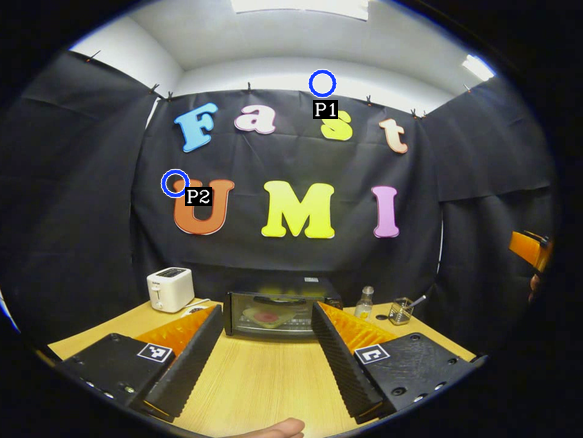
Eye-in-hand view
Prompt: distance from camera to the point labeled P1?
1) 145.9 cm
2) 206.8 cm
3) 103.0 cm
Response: 3

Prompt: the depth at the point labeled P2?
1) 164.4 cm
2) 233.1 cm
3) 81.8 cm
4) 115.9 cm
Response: 3

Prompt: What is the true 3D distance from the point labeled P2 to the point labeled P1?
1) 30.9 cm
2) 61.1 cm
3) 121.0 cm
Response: 3

